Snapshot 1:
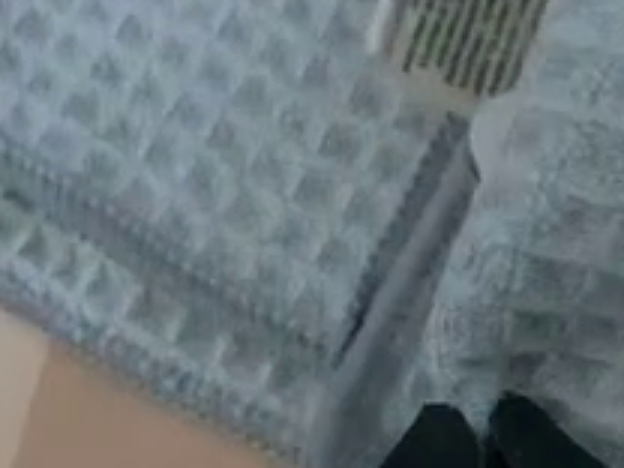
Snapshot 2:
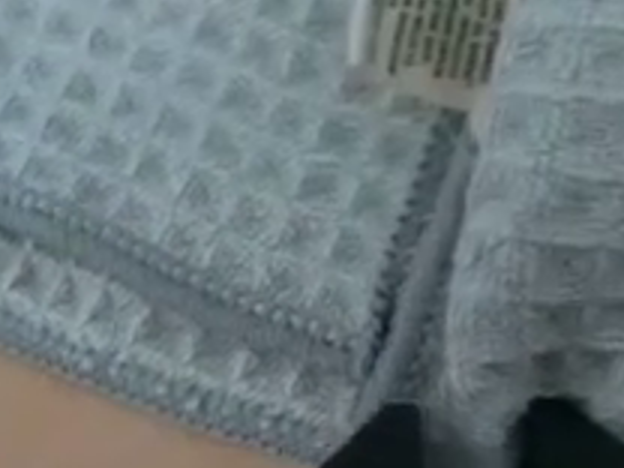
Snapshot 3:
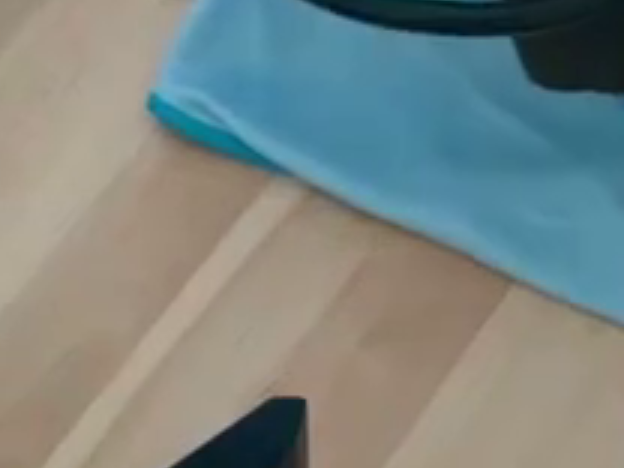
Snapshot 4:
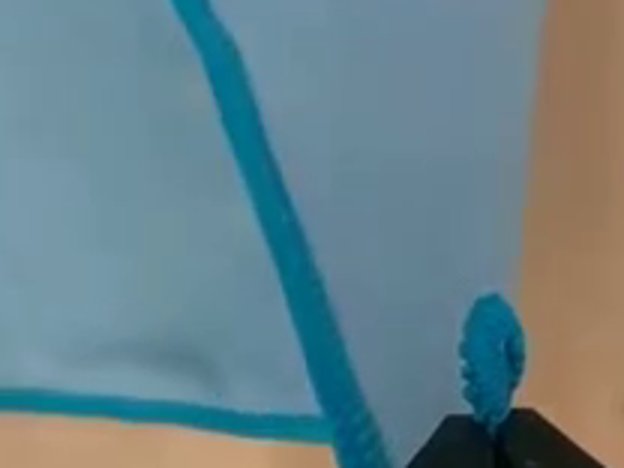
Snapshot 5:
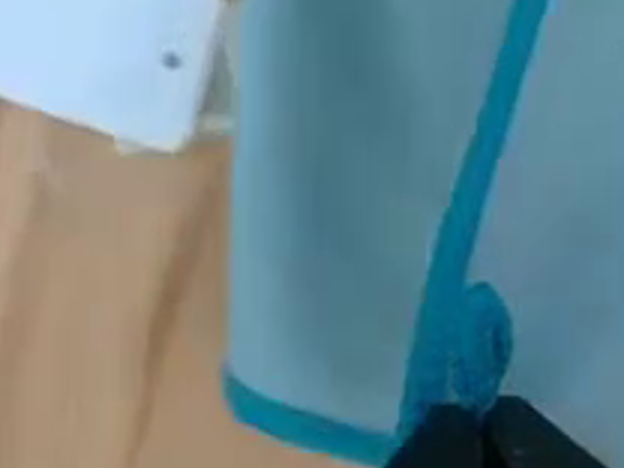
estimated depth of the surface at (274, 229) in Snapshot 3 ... 350 millimetres
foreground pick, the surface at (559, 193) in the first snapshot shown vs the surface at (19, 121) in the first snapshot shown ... the surface at (559, 193) in the first snapshot shown
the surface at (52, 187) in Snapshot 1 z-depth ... 133 millimetres
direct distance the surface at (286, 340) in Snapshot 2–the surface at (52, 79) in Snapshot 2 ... 48 millimetres
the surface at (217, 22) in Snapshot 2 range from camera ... 128 millimetres
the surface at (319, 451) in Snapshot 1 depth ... 116 millimetres
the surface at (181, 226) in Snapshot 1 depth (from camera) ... 126 millimetres
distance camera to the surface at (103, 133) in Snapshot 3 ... 365 millimetres
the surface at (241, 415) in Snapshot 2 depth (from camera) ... 117 millimetres
